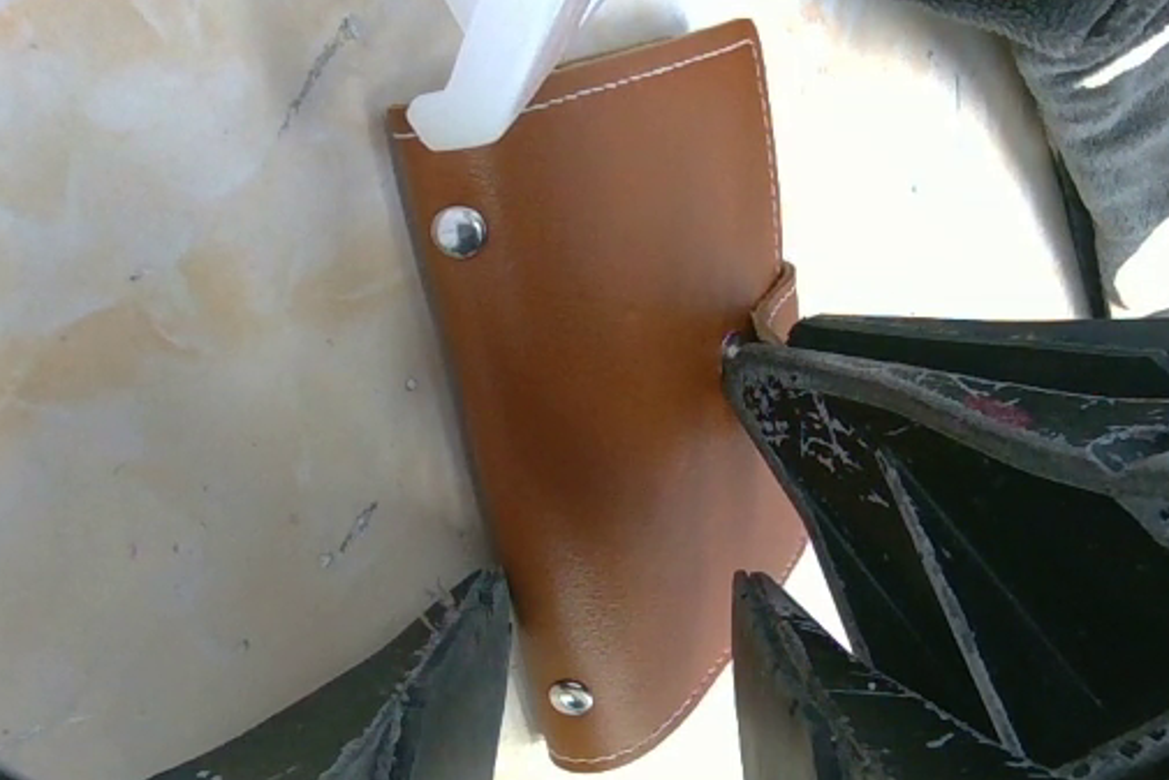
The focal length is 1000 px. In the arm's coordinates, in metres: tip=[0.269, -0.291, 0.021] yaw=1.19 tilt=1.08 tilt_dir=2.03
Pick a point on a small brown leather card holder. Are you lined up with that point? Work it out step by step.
Small brown leather card holder: pixel (596, 223)
Where the gripper would land, going straight down: (584, 589)
Offset right in the image ≈ -0.003 m
Offset up in the image ≈ 0.054 m
Image right, in the arm's axes = (cos(yaw), sin(yaw)) = (cos(1.19), sin(1.19)) = (0.372, 0.928)
Image up, in the arm's axes = (-sin(yaw), cos(yaw)) = (-0.928, 0.372)
Move = offset right × image right + offset up × image up = -0.003 × (0.372, 0.928) + 0.054 × (-0.928, 0.372) = (-0.051, 0.017) m
New position = tip + move = (0.269, -0.291) + (-0.051, 0.017) = (0.218, -0.274) m
Distance to move = √((-0.051)² + 0.017²) = 0.054 m
Lined up (within 0.02 m)? 0.054 ≥ 0.02, so no
